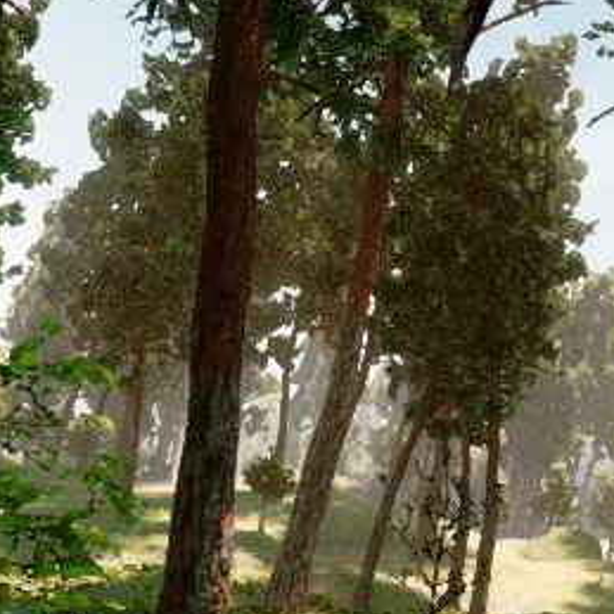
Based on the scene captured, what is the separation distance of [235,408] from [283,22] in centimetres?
952

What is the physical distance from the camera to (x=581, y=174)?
6303 cm

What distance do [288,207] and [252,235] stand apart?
51.6 m

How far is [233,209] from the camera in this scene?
10.4 metres

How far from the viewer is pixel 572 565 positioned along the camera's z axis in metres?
53.0

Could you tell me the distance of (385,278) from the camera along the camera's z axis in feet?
105

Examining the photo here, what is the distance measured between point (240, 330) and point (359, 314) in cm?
1690

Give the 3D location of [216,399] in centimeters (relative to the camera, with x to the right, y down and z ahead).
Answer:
(-113, 127, 993)

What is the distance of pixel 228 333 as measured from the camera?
10.1 metres

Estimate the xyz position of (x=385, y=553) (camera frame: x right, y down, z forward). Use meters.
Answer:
(5.75, 17.99, 52.41)

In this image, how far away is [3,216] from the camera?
33.3 m

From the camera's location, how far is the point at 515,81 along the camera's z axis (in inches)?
1348

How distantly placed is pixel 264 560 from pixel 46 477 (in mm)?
34928

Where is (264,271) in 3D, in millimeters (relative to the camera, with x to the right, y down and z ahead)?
(-2922, -2162, 58756)

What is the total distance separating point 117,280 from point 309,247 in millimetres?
15054

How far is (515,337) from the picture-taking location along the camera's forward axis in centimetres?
2964

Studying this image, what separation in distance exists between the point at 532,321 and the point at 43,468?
2296 centimetres

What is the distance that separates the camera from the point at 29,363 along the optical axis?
9.88 metres
